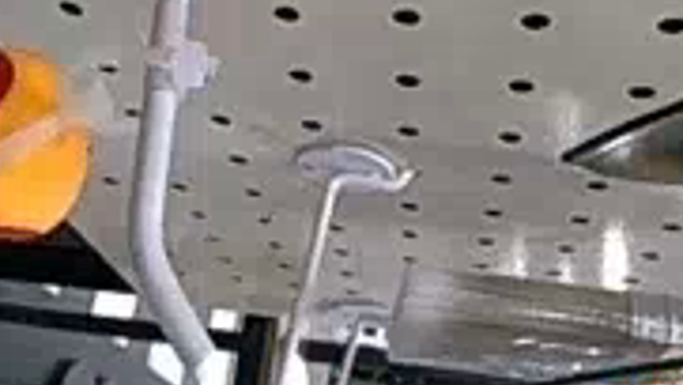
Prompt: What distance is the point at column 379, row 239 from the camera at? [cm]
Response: 34.0

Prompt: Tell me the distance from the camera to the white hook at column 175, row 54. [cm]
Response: 9.5

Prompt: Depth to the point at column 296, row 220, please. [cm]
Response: 33.0

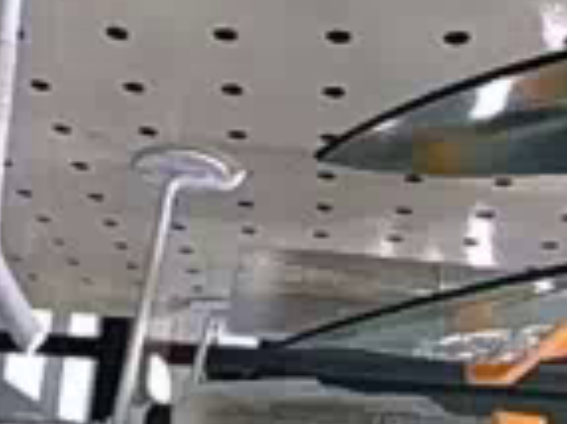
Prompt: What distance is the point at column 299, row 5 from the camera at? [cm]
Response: 21.1

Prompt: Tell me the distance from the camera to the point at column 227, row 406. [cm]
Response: 24.6

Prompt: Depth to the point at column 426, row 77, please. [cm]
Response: 24.1

